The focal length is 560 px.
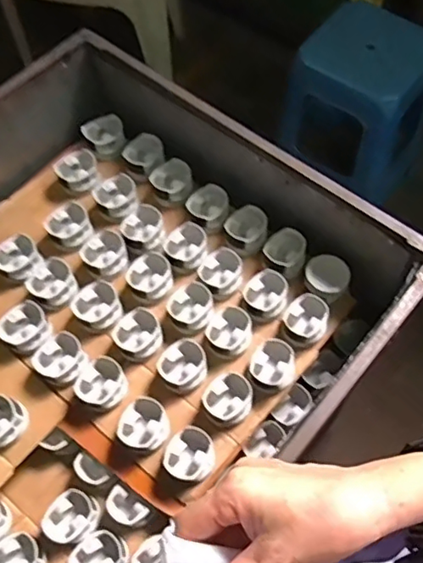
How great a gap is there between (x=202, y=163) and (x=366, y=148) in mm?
523

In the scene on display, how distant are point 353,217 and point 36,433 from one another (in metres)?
0.604

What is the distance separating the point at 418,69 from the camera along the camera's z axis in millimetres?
1313

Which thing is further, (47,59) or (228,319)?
(47,59)

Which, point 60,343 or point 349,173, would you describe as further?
point 349,173

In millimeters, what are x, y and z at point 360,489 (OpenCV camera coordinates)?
(86, 121, 312)

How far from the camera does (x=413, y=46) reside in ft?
4.293

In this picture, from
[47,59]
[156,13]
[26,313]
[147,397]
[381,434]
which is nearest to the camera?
[147,397]

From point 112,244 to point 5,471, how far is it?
0.406 meters

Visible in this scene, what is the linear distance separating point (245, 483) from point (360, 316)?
773 millimetres

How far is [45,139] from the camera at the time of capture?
1085 millimetres

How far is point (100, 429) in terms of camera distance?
88.2 centimetres

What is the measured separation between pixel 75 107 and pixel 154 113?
15.0cm

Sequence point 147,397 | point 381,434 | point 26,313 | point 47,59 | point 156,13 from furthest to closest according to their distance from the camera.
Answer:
point 156,13 → point 381,434 → point 47,59 → point 26,313 → point 147,397

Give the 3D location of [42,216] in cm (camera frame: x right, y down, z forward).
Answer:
(-30.9, -11.7, 108.1)

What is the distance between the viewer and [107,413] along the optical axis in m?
0.895

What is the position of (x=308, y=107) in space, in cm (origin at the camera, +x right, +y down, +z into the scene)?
(24.0, -42.2, 140.6)

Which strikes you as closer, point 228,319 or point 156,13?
point 228,319

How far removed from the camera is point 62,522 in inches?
33.17

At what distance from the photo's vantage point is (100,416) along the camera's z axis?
89.5 cm

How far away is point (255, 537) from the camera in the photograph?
31.6 centimetres

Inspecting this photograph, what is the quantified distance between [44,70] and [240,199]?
1.327 feet

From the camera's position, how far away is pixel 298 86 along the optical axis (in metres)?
1.372
